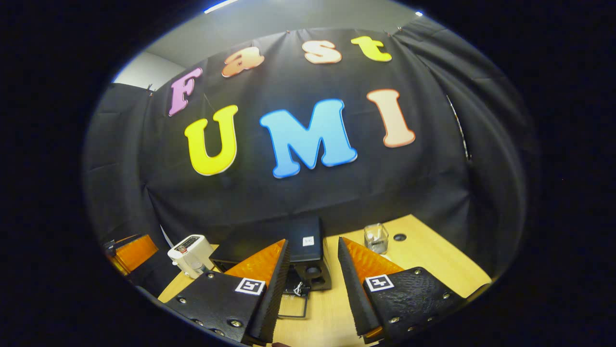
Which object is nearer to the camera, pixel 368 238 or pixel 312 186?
pixel 368 238

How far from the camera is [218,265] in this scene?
31.0 centimetres

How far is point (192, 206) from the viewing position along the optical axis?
56.8 centimetres

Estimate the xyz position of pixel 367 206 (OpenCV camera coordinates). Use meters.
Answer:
(0.238, 0.135, 0.585)

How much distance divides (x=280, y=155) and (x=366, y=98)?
42.5 cm

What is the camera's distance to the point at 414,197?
571 mm

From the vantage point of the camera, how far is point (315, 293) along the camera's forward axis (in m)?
0.341

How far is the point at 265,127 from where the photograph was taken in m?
0.527

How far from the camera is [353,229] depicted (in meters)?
0.624

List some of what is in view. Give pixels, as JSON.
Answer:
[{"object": "clear glass cup", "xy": [375, 238]}, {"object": "desk", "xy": [433, 260]}]

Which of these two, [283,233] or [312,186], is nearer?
[283,233]

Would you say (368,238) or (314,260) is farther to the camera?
(368,238)

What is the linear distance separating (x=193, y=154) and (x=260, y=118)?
0.353 m

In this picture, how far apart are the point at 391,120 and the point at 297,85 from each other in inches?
15.71

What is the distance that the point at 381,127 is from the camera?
519mm

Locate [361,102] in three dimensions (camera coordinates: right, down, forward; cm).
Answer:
(20.1, -32.5, 50.6)

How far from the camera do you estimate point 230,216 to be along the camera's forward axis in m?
0.585

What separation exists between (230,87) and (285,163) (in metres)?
0.468
